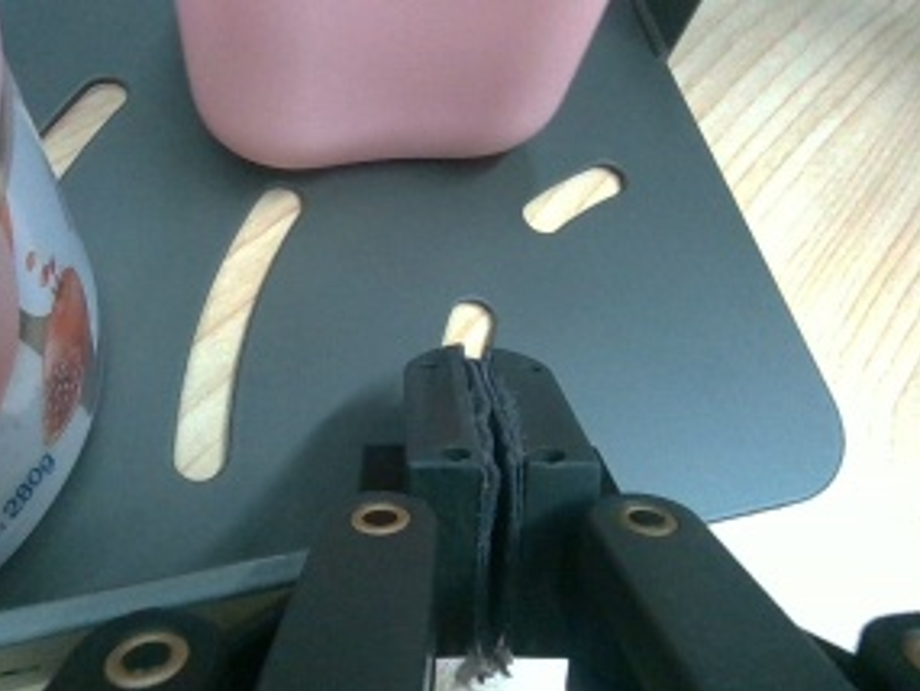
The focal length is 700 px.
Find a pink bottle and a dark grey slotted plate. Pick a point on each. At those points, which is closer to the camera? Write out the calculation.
Pink bottle: pixel (337, 82), depth ≈ 11.1 cm
Dark grey slotted plate: pixel (637, 298), depth ≈ 13.1 cm
Depths: 11.1 < 13.1
Closer: pink bottle
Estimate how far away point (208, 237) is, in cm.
12.2
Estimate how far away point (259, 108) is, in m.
0.113
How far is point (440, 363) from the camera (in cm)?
9.5
